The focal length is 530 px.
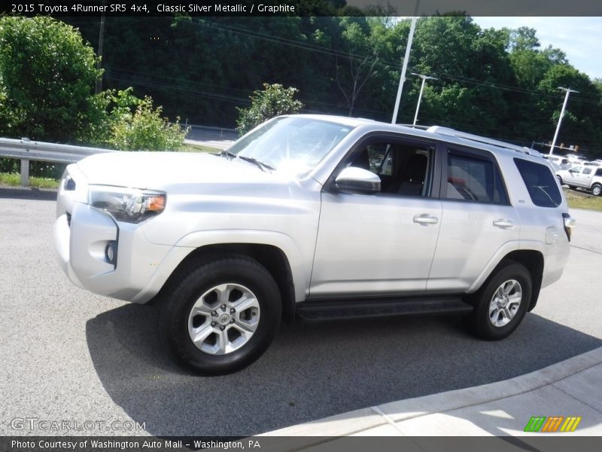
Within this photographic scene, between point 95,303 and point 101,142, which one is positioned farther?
point 101,142

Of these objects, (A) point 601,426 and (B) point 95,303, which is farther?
(B) point 95,303

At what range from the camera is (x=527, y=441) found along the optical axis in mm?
3508

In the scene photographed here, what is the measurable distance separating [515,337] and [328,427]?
10.7ft

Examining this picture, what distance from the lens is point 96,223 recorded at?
346cm

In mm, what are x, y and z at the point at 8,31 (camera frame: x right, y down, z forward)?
(-6587, -4383, 11891)

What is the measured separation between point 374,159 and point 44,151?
7151 millimetres

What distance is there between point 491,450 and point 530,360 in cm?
208

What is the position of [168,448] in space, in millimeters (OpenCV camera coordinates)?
(-753, 1261, 2992)

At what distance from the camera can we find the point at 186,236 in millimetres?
3494

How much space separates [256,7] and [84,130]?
48500 millimetres

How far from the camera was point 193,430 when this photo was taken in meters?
3.17

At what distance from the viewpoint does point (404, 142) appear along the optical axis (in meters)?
4.69

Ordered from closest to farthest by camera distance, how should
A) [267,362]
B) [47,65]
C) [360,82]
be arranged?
1. [267,362]
2. [47,65]
3. [360,82]

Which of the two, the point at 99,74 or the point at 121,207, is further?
the point at 99,74

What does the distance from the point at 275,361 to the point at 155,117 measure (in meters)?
10.9

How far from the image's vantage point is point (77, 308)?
4.62m

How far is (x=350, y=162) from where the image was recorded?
14.2 ft

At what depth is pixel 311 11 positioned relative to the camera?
67.4 meters

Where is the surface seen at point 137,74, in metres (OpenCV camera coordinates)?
(-18.24, -16.81, 58.81)

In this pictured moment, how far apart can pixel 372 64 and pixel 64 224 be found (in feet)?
250

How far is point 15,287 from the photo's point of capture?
15.9 feet

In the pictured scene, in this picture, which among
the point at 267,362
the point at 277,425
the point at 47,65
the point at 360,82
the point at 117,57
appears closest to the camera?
the point at 277,425
